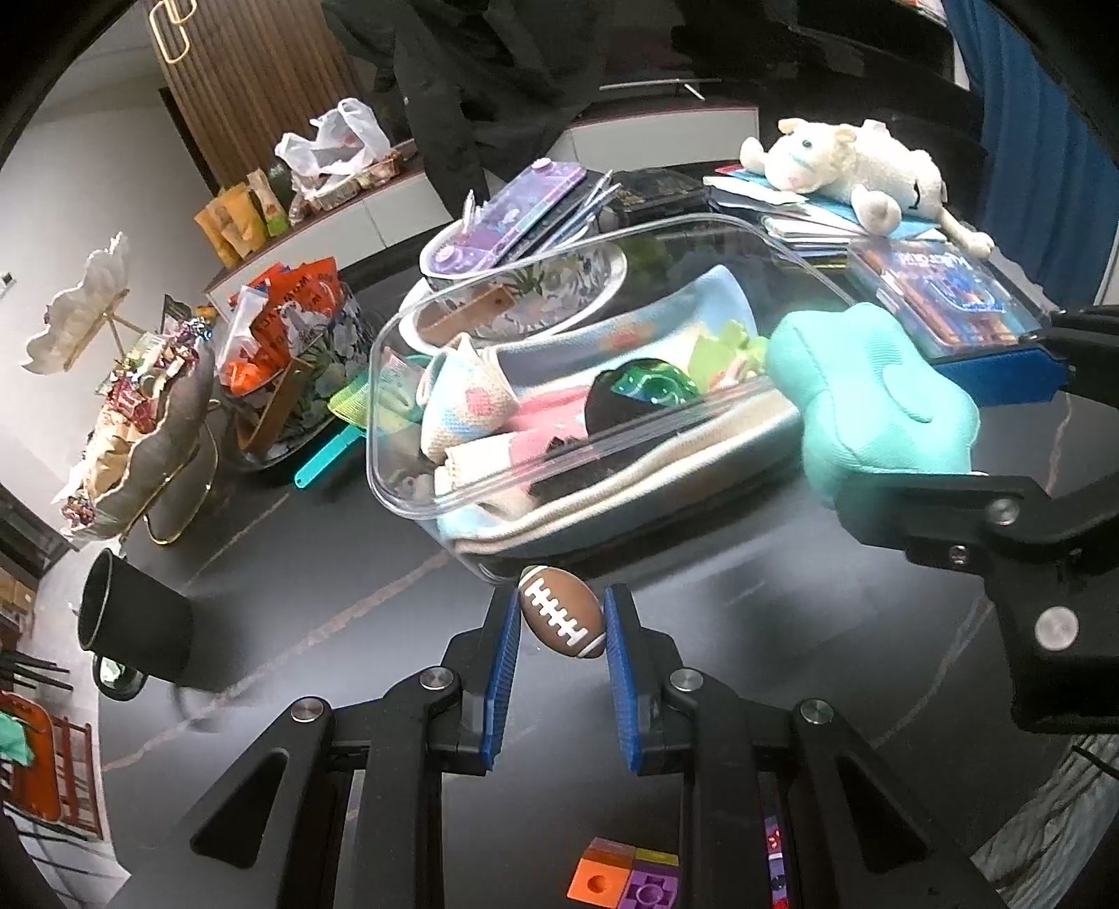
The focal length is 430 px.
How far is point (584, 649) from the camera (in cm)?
11.1
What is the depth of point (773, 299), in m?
0.219
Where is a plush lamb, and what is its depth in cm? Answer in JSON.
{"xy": [822, 162], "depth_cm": 28.6}
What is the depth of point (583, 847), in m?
0.146
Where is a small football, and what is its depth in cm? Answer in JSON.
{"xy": [561, 610], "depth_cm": 11.3}
